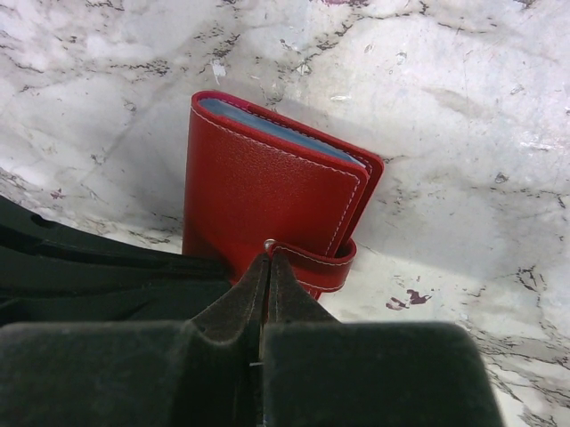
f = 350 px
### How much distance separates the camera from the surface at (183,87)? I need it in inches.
approx. 5.7 inches

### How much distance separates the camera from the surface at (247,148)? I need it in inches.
approx. 5.0 inches

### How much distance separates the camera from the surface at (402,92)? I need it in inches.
approx. 4.6 inches

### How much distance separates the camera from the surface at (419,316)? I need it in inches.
approx. 6.6 inches

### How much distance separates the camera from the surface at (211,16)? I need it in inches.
approx. 4.9 inches

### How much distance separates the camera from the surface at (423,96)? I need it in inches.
approx. 4.5 inches

